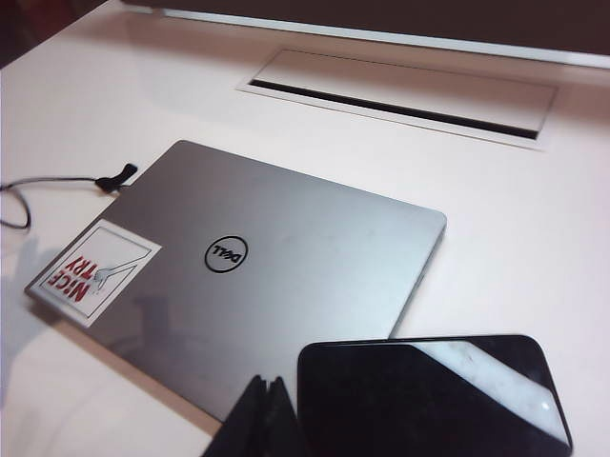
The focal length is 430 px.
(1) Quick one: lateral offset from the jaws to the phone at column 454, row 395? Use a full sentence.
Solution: The arm's lateral step to align the jaws with the phone at column 454, row 395 is 0.097 m to the right.
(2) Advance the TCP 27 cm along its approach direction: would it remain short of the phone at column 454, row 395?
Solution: no
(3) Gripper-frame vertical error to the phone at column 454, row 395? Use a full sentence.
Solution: In gripper coordinates, the vertical correction needed to align with the phone at column 454, row 395 is 0.152 m down.
